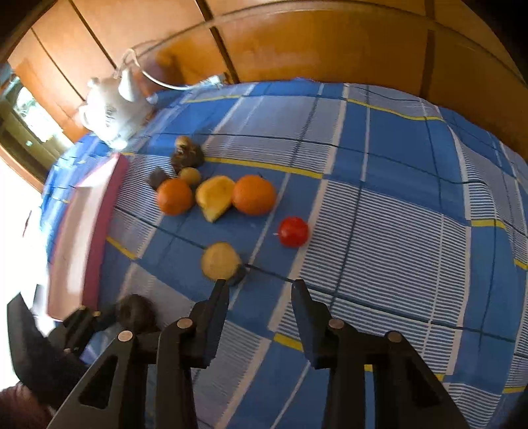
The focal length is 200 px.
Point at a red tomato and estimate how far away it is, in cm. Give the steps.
Position in the image: (293, 232)
Edge pixels: (278, 227), (308, 237)
Size in pixels = √((308 - 278)² + (237 - 227)²) = 32 px
True size ≈ 2.5 cm
Depth = focal length · true size / size in pixels = 200 · 2.5 / 32 = 15.6 cm
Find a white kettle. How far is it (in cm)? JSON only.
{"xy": [114, 112], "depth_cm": 29.0}
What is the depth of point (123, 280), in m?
0.196
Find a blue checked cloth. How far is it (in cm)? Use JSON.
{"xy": [396, 205], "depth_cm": 15.8}
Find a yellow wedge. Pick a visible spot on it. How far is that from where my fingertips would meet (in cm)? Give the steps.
Where the fingertips would meet: pixel (261, 286), depth ≈ 12.9 cm
Yellow wedge: pixel (215, 197), depth ≈ 18.4 cm
Ahead = object depth - fingertip depth = 18.4 - 12.9 = 5.5 cm
Right of the fingertips ≈ -4.2 cm
Down from the fingertips ≈ -6.7 cm
Distance = √(ahead² + right² + down²) = √(5.5² + (-4.2)² + (-6.7)²) = 9.6 cm
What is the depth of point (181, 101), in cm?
37.0
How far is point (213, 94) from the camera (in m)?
0.338
